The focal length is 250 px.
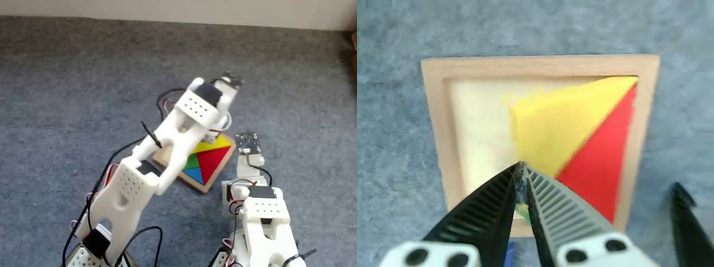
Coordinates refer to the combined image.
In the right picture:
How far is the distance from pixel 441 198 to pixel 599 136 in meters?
0.116

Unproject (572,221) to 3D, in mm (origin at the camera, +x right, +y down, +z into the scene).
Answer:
(13, 31, 88)

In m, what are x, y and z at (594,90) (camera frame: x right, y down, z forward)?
(0.032, -0.023, 0.136)

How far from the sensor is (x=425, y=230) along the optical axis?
7.48 inches

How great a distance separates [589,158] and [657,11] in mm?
86

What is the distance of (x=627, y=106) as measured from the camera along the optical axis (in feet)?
0.459

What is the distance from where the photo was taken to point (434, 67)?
0.447ft

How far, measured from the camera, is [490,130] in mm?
153

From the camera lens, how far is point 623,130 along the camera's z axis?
5.73 inches

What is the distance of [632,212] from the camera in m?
0.177

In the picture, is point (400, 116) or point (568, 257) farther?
point (400, 116)

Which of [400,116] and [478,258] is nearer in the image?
[478,258]

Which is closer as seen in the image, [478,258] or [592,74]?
[478,258]

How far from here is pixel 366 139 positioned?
0.527 ft

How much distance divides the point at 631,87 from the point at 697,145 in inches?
2.38

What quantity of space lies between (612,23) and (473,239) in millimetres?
117

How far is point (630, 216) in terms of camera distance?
0.586 ft
